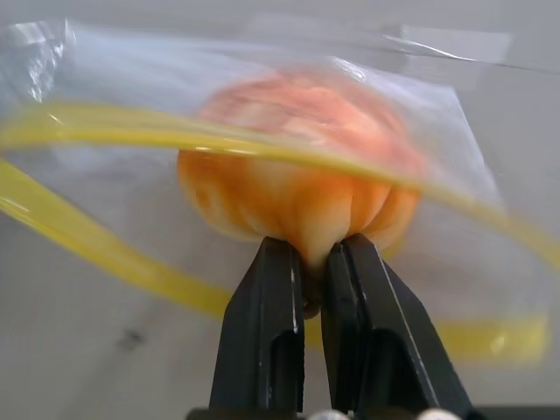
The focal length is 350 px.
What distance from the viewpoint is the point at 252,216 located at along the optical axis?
0.082 meters

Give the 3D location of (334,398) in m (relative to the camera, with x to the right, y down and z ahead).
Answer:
(0.012, 0.038, 0.069)

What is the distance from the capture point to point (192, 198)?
94mm

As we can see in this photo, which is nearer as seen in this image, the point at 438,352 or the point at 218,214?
the point at 438,352

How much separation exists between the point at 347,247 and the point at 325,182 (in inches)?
0.58

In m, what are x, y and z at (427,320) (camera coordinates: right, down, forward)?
(0.028, 0.020, 0.063)

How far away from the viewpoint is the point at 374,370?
6.3 centimetres

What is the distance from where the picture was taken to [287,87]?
0.324ft

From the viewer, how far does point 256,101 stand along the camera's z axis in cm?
9.5

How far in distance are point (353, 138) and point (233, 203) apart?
0.034 m

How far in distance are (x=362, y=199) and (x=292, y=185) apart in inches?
0.65

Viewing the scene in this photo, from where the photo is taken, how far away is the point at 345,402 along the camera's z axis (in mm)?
68

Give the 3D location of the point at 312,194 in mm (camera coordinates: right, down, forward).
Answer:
(8, -3, 74)

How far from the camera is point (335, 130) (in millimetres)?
85

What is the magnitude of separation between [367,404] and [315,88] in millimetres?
80

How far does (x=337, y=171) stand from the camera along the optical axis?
7.5 centimetres

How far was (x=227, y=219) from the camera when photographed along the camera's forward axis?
0.289ft

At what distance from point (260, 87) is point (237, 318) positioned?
2.63 inches

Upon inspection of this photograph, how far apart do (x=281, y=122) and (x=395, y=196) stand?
0.034 m
